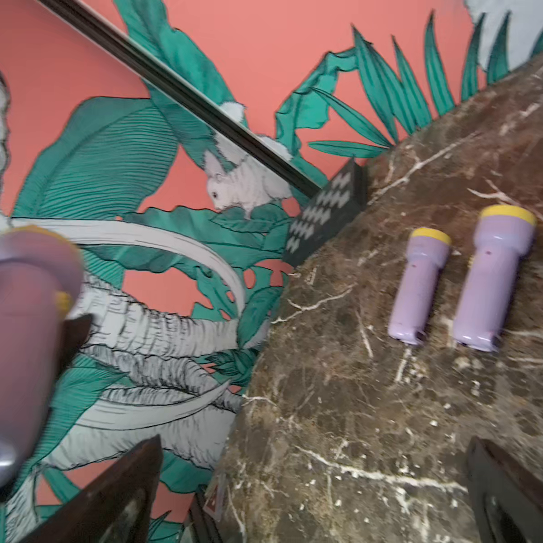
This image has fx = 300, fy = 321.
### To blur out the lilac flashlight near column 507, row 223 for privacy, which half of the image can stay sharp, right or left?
left

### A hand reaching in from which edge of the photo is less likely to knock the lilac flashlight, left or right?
left

